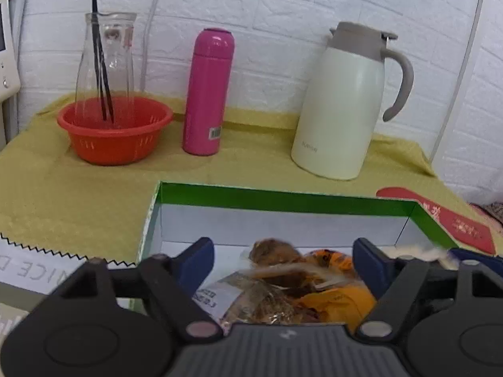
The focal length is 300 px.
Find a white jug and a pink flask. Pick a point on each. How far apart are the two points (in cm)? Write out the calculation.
White jug: pixel (344, 104), depth ≈ 46.5 cm
Pink flask: pixel (207, 92), depth ≈ 43.6 cm
Gap across the image ≈ 21.6 cm
Depth gap = 46.5 - 43.6 = 2.9 cm
Total distance = √(gap across the image² + depth gap²) = √(21.6² + 2.9²) = 21.8 cm
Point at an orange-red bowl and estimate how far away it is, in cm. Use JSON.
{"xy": [114, 133], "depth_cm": 32.8}
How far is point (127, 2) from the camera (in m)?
0.406
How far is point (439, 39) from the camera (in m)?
0.564
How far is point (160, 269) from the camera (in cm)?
8.6
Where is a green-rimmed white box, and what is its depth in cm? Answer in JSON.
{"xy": [281, 194], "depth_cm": 28.0}
